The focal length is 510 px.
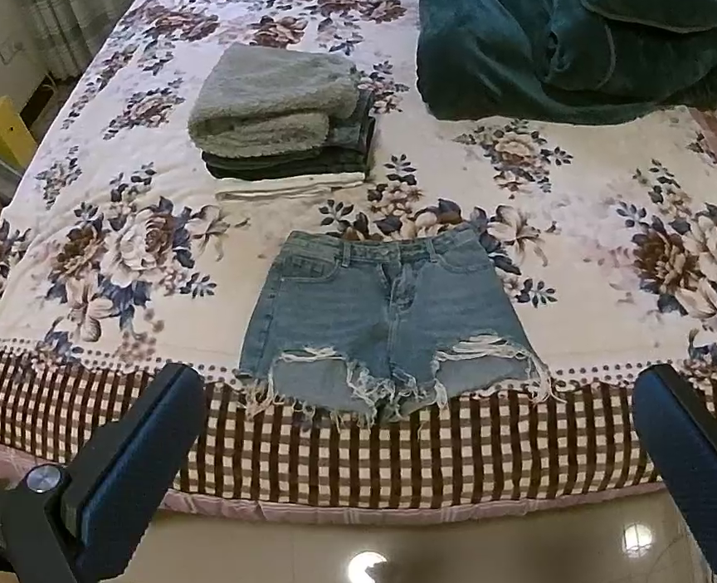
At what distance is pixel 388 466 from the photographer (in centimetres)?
71.7

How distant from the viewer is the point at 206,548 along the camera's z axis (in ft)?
3.579

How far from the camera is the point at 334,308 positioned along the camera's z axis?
2.774ft

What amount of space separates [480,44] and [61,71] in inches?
88.00

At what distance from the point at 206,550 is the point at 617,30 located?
4.929 feet

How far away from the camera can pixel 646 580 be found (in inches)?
36.15

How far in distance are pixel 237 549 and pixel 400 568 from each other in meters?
0.376

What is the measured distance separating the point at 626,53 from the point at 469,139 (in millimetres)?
404

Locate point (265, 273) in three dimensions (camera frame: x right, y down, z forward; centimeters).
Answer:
(-16.4, -2.9, 89.8)

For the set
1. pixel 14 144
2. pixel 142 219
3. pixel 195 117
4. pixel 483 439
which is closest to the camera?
pixel 483 439

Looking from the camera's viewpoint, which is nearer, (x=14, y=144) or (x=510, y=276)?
(x=510, y=276)

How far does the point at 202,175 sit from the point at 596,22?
2.939 feet

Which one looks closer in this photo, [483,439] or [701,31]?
[483,439]

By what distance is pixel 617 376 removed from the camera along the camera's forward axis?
0.733 m

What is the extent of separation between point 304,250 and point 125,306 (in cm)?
35.6

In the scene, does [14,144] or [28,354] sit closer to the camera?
[28,354]

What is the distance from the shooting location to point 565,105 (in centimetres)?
101.4

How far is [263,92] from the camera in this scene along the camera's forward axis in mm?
837

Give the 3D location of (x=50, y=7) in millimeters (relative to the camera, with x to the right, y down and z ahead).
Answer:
(-1500, -1238, 1815)

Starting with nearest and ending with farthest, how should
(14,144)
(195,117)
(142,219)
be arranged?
1. (195,117)
2. (142,219)
3. (14,144)

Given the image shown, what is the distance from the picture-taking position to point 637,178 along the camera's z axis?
94.0 cm

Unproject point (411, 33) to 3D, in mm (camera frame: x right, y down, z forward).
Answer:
(130, -682, 1242)

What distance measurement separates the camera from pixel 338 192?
0.988 metres
